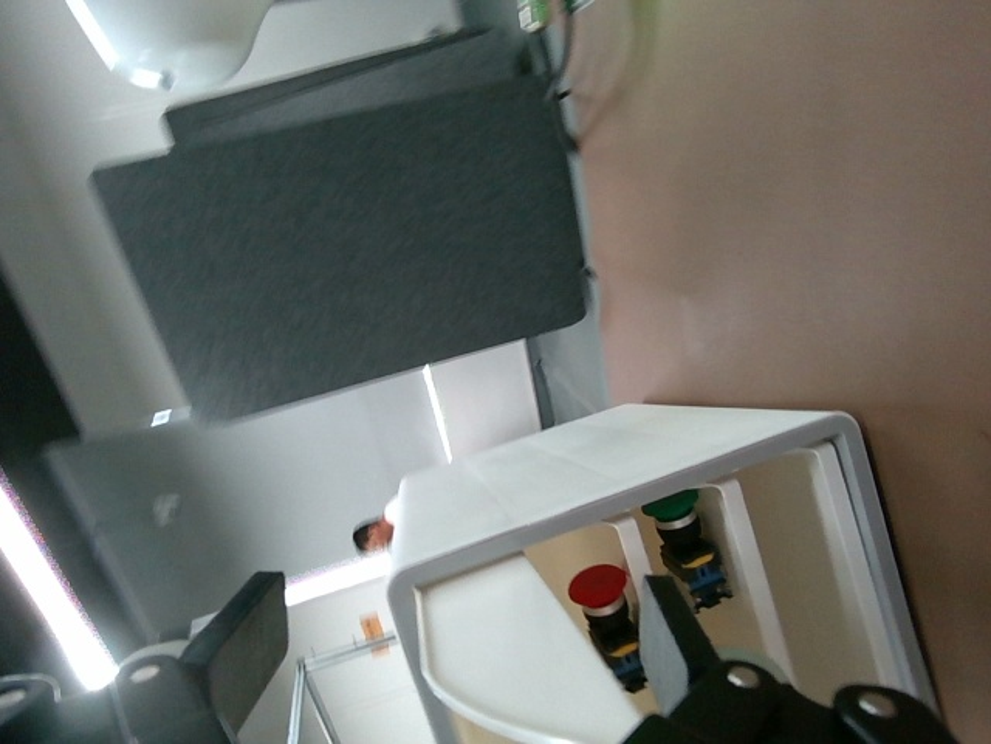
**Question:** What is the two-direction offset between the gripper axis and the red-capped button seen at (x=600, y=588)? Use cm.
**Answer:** The in-plane displacement from the gripper axis to the red-capped button seen at (x=600, y=588) amounts to 7.3cm to the right and 8.8cm down.

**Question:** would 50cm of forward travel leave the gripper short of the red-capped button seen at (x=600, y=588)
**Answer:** No.

